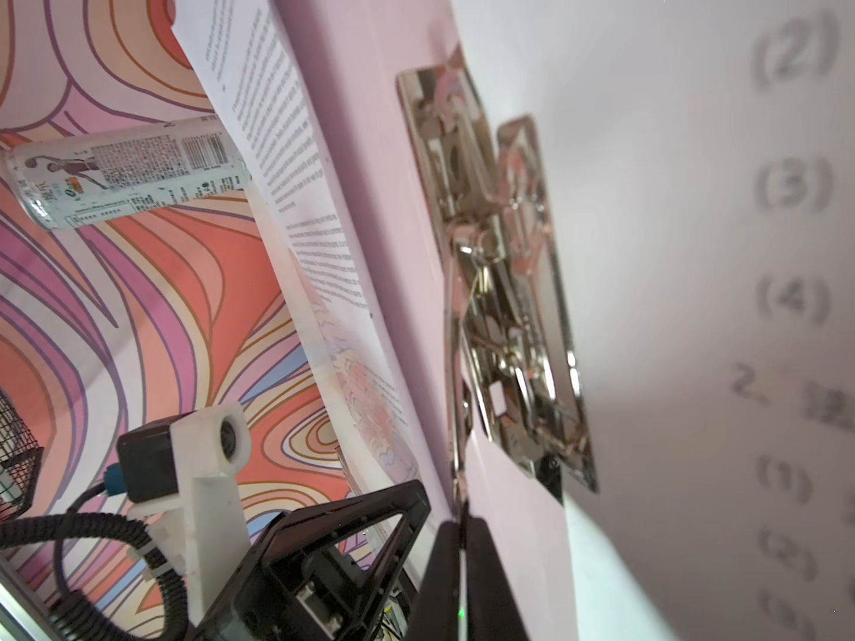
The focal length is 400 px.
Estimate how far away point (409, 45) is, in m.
0.075
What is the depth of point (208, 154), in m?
0.318
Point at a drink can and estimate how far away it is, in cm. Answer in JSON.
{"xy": [80, 181], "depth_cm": 28.2}
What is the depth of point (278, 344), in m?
0.547
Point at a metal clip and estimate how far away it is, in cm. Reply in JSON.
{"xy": [509, 296], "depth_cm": 8.3}
